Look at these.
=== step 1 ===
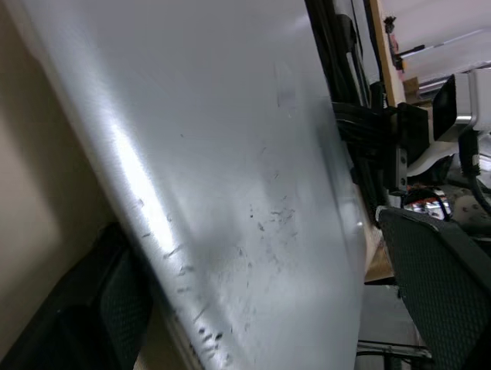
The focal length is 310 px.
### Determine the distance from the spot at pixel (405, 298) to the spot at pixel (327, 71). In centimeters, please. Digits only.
27

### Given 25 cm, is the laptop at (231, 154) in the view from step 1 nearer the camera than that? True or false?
True

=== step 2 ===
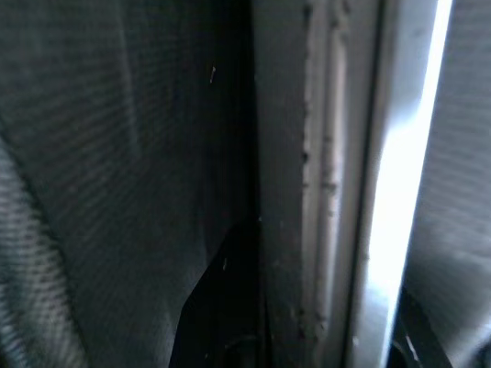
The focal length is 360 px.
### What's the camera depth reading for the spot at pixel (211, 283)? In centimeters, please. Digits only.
7

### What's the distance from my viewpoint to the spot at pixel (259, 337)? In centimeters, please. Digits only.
6

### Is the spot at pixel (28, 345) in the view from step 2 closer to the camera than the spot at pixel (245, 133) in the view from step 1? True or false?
True

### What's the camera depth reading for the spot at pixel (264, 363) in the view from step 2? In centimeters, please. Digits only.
6

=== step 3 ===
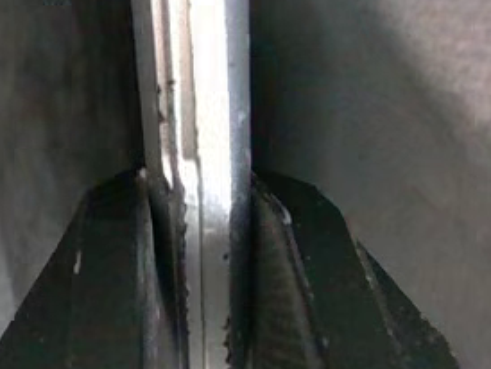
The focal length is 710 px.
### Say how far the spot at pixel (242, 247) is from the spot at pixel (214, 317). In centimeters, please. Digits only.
1

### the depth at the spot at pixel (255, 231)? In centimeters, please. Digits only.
9

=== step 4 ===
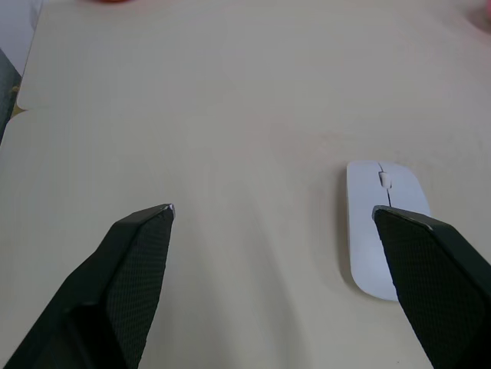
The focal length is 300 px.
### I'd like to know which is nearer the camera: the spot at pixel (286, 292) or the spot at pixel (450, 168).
spot at pixel (286, 292)

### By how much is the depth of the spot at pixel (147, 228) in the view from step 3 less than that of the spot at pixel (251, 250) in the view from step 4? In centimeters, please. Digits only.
13

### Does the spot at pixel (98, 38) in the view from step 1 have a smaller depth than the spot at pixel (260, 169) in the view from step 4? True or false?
True

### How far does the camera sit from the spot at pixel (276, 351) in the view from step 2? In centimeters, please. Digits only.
6

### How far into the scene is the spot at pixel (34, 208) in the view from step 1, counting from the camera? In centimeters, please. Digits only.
7

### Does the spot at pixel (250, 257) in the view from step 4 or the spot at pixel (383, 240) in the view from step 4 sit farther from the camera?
spot at pixel (250, 257) in the view from step 4

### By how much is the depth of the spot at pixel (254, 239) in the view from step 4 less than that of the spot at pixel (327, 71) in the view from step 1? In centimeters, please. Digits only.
10

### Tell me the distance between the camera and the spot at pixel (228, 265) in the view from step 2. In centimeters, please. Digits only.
7

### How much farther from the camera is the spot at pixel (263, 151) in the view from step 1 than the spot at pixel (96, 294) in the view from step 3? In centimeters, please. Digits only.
5

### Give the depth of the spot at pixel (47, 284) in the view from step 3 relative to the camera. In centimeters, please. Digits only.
7

